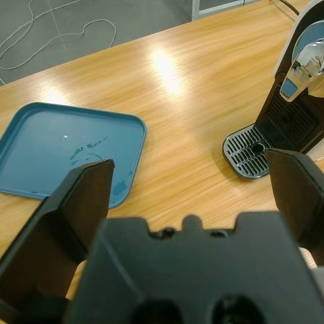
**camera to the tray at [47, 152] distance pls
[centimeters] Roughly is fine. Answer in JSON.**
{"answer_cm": 36}

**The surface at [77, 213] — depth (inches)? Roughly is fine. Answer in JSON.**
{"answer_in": 3}

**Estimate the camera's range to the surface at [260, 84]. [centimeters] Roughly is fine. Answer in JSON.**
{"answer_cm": 38}

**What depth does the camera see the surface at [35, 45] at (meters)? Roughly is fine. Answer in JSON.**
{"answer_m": 1.73}

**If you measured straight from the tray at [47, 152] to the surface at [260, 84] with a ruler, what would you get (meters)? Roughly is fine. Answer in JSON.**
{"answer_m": 0.41}

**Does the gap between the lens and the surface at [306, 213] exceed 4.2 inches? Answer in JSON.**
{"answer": false}

